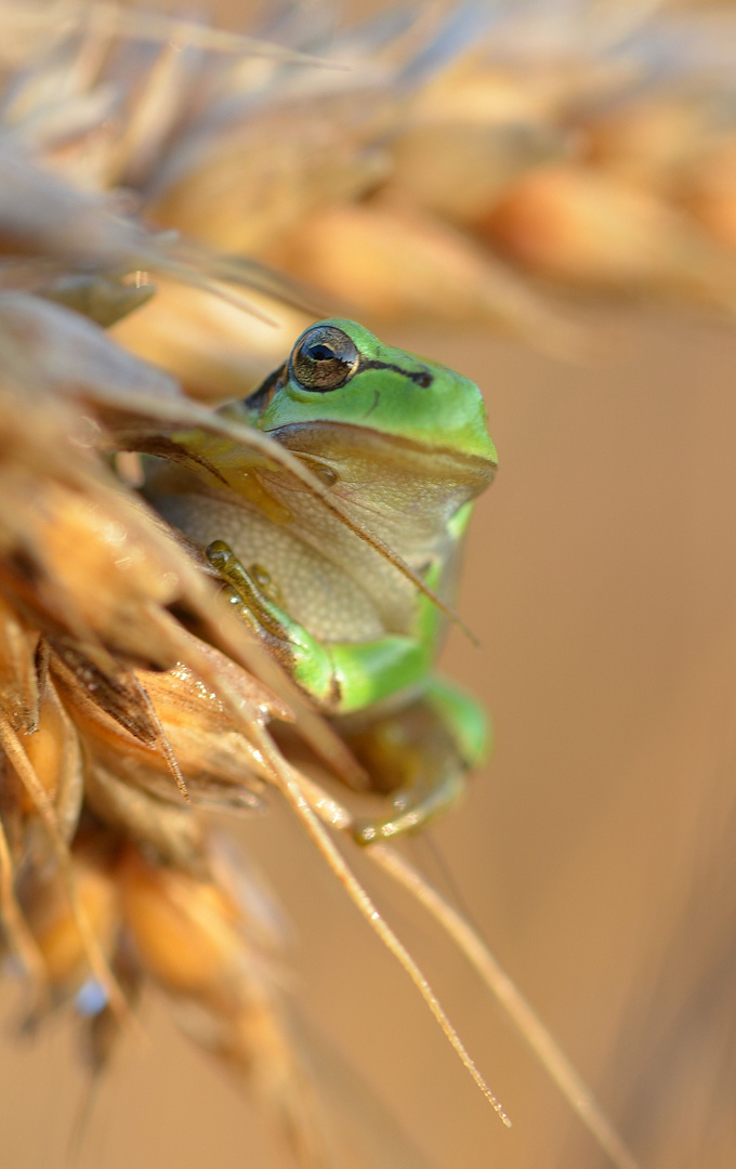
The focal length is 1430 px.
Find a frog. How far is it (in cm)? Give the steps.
Location: (329, 561)
Endpoints: (311, 327), (405, 832)
Apparent size = √((405 − 311)² + (832 − 327)²) = 514 px
Actual size ≈ 2.9 cm
Distance = focal length × actual size ÷ apparent size = 1430 × 2.9 ÷ 514 = 8.1 cm
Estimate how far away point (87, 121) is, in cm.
8.8
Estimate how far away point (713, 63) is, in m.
0.10
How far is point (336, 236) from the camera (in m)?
0.10
